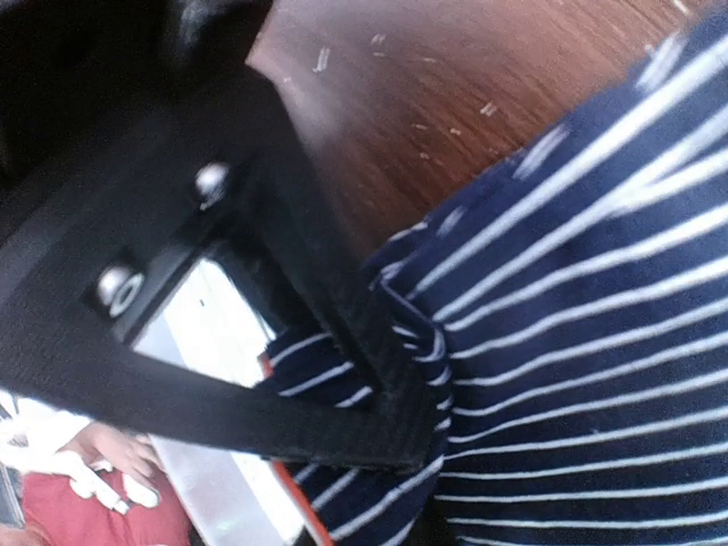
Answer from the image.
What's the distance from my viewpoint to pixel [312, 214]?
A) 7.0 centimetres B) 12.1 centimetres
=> A
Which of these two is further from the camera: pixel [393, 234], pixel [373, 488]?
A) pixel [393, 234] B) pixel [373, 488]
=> A
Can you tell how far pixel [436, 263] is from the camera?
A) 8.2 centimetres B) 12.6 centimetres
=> A
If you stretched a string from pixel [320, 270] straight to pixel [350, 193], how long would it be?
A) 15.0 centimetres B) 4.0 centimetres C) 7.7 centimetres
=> B
